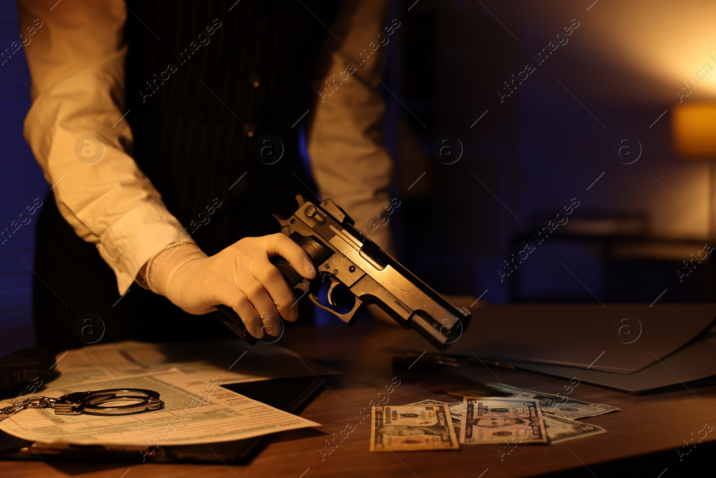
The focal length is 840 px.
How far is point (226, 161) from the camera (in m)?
1.02
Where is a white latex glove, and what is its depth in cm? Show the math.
Location: (233, 280)
Edges: (143, 274), (313, 277)
Span in pixels = √((313 - 143)² + (277 - 274)²) = 170 px
Real span ≈ 15.5 cm
Distance = focal length · real span / span in pixels = 840 · 15.5 / 170 = 76.6 cm
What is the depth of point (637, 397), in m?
0.69
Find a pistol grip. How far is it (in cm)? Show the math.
Location: (234, 323)
Edges: (217, 305), (255, 344)
Span in pixels = √((255 - 217)² + (344 - 305)²) = 54 px
Real span ≈ 5.0 cm
Distance = focal length · real span / span in pixels = 840 · 5.0 / 54 = 77.8 cm
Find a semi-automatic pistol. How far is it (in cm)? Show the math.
Location: (356, 278)
Edges: (275, 216), (466, 325)
Span in pixels = √((466 - 275)² + (325 - 216)²) = 220 px
Real span ≈ 20.1 cm
Distance = focal length · real span / span in pixels = 840 · 20.1 / 220 = 76.7 cm
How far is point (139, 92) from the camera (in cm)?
97.8
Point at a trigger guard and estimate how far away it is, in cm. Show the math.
Location: (342, 316)
Edges: (308, 297), (360, 314)
Span in pixels = √((360 - 308)² + (314 - 297)²) = 55 px
Real span ≈ 4.9 cm
Distance = focal length · real span / span in pixels = 840 · 4.9 / 55 = 74.8 cm
